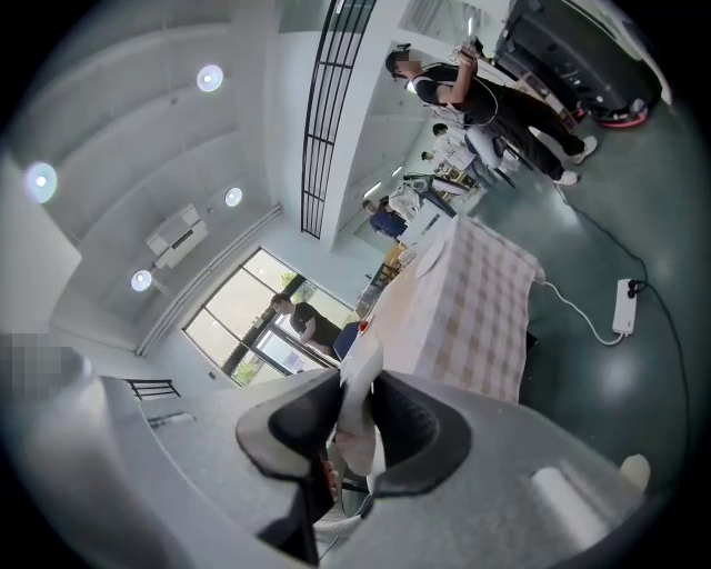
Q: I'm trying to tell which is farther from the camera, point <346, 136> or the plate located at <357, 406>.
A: point <346, 136>
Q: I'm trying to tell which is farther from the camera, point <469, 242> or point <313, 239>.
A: point <313, 239>
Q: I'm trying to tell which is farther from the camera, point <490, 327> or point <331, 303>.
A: point <331, 303>
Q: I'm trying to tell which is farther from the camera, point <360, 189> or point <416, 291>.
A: point <360, 189>
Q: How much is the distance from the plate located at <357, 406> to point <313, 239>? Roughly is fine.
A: 5.4m
